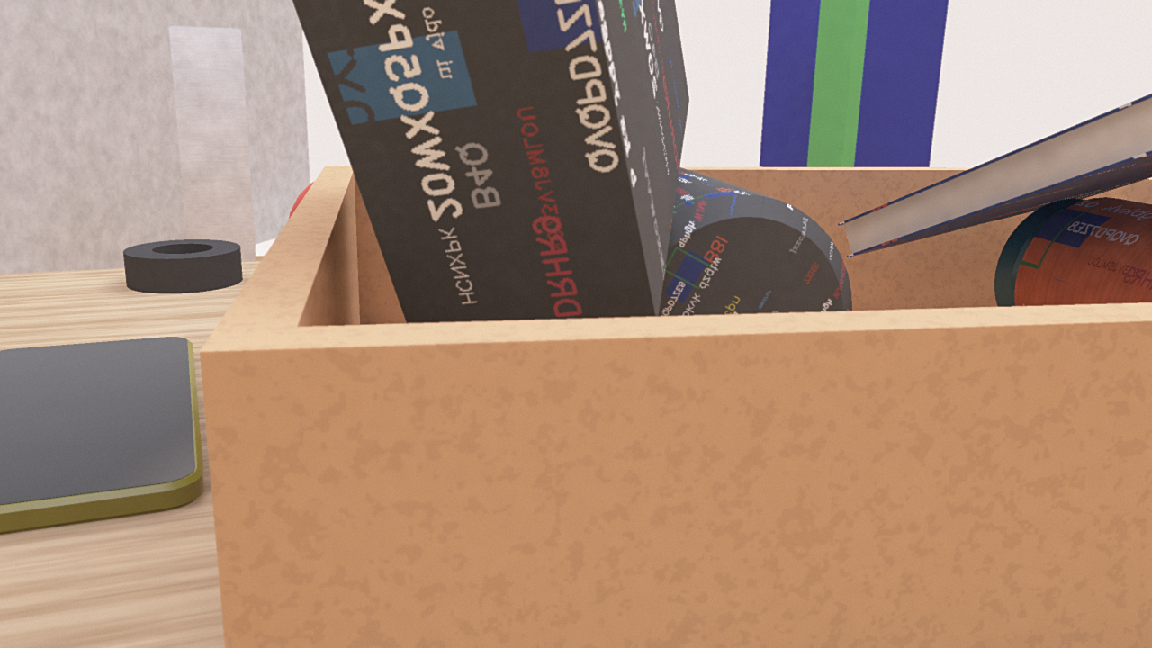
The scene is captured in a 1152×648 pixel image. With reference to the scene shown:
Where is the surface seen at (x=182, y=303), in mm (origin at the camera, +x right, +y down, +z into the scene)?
(-202, -10, 483)

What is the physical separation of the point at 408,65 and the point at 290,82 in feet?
17.303

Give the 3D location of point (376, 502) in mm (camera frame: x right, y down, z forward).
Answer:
(-34, 30, 159)

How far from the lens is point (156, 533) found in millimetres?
246

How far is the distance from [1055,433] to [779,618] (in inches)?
2.52

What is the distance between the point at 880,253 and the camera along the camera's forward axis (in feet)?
1.577

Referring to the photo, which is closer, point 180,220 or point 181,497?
point 181,497

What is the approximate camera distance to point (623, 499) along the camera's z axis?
0.549 ft

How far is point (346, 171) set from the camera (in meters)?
0.411

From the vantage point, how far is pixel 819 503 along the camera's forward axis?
17.5 centimetres

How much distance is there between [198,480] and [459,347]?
0.144 m

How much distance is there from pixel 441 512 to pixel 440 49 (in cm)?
10.1

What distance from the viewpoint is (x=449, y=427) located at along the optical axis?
0.158 m

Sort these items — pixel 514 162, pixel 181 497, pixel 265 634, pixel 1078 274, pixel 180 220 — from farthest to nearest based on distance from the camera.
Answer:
pixel 180 220
pixel 1078 274
pixel 181 497
pixel 514 162
pixel 265 634

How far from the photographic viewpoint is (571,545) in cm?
16.8

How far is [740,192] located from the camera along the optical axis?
0.960ft

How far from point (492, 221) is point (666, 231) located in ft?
0.201

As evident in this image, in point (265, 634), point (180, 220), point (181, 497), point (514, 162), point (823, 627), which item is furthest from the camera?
point (180, 220)

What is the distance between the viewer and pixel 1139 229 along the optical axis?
34.2 centimetres

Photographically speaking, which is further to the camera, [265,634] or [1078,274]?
[1078,274]

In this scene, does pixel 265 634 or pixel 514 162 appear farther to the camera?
pixel 514 162

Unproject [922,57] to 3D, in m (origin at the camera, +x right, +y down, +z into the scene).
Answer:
(1.187, -0.913, 3.217)

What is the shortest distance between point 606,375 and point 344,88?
99 mm
